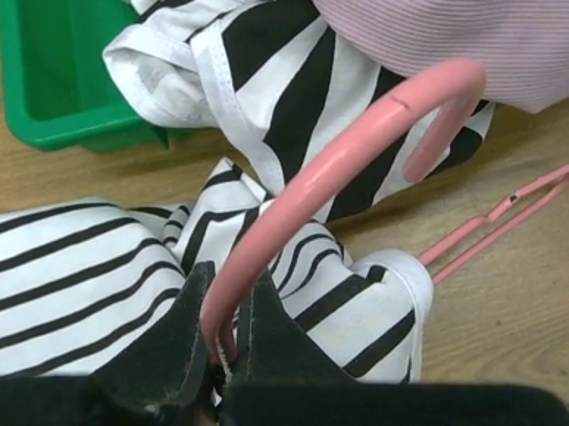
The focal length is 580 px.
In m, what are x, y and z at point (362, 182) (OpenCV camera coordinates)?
(0.031, -0.012, 0.232)

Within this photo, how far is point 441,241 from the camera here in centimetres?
29.3

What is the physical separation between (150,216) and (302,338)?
0.21 metres

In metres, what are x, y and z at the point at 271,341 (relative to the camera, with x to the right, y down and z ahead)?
(-0.002, 0.021, 0.094)

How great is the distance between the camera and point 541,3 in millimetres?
185

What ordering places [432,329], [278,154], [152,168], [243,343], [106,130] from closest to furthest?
[243,343]
[278,154]
[106,130]
[432,329]
[152,168]

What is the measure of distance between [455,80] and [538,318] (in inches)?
8.96

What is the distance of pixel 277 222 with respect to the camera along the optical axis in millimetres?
84

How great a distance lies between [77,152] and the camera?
321mm

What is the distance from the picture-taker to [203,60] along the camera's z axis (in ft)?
0.70

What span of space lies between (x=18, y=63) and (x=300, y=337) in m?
0.23

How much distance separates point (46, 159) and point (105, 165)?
36 mm

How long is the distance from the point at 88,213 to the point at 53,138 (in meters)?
0.04

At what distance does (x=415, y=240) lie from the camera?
11.62 inches

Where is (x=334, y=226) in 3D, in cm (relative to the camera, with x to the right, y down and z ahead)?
(2.5, 0.7, 30.0)

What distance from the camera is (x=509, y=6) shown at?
0.18m

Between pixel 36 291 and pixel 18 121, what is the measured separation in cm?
8.3

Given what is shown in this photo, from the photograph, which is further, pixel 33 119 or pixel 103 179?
pixel 103 179

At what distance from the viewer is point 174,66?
0.25 metres

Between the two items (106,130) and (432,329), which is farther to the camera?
(432,329)

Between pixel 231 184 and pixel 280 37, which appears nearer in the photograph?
pixel 280 37

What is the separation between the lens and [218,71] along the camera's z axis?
0.21 m

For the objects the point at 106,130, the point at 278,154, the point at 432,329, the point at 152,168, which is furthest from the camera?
the point at 152,168
